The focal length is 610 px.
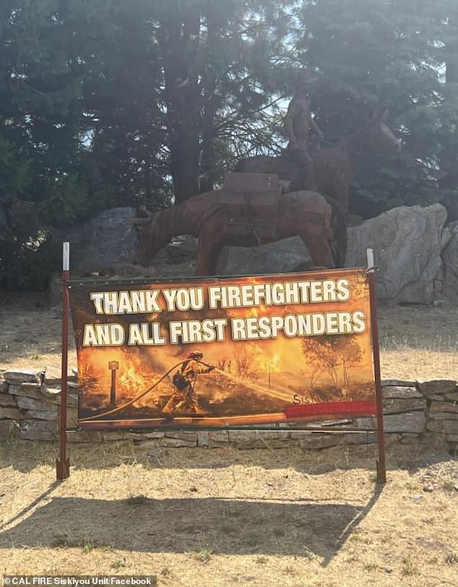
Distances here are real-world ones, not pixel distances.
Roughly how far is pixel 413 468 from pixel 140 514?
2.22 meters

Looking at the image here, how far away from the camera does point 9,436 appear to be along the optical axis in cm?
555

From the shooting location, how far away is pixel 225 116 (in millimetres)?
16203

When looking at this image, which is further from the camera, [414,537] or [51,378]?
[51,378]

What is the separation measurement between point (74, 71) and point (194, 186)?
4.14 meters

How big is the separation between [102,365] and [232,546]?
1670 millimetres

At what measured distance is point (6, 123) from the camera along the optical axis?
1247 centimetres

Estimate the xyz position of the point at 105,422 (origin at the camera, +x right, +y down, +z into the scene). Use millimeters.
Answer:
(-929, 967, 4555)

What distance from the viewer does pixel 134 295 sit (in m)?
4.60

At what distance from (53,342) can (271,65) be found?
9.07 m

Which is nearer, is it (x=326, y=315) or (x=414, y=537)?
(x=414, y=537)

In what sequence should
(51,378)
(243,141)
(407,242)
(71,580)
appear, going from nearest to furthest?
(71,580), (51,378), (407,242), (243,141)

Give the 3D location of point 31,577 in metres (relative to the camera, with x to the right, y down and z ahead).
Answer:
(-1.07, 1.54, 3.29)

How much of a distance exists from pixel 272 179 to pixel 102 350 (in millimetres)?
6350

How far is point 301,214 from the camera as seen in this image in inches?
415

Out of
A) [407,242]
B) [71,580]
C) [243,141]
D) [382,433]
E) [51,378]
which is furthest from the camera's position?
[243,141]

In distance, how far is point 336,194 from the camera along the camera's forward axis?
11891 millimetres

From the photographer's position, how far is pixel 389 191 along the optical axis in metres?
13.9

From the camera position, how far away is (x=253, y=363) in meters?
4.58

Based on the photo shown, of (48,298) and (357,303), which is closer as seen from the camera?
(357,303)

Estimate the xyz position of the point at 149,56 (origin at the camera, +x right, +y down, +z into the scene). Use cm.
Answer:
(-186, -551, 1415)

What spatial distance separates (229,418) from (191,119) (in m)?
12.0

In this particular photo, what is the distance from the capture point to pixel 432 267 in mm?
12031
